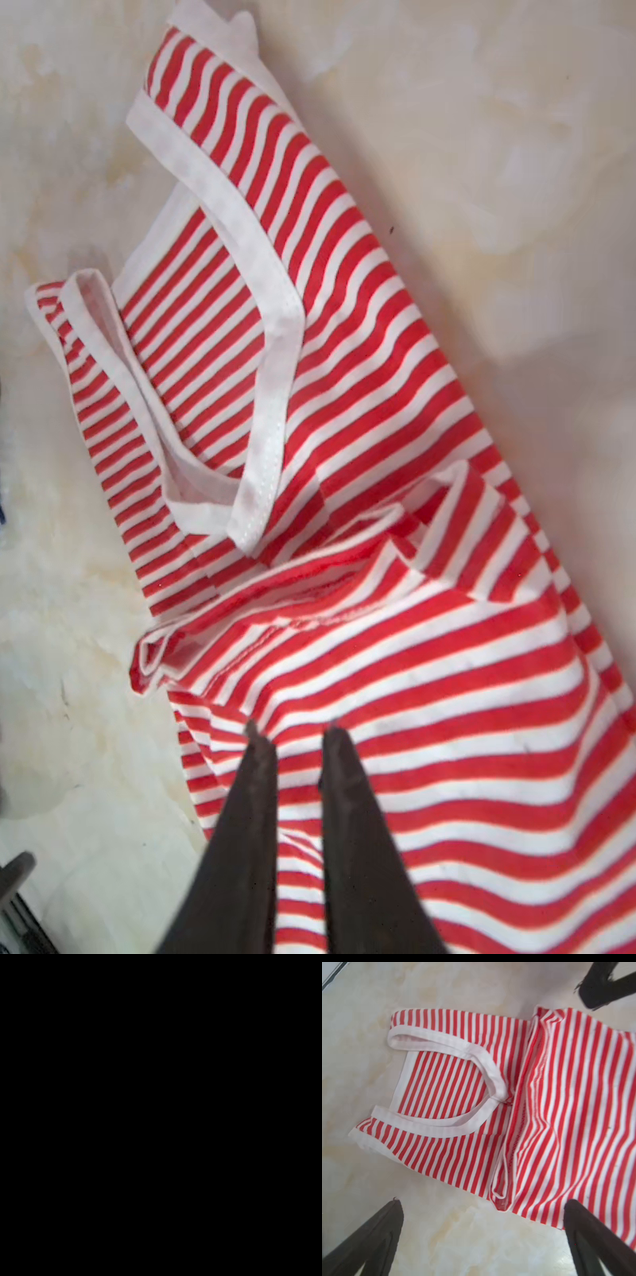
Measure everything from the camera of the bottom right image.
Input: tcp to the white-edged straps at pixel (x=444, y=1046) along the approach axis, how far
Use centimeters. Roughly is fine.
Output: 18
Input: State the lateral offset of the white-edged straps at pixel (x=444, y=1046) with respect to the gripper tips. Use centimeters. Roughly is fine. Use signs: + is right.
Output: -4
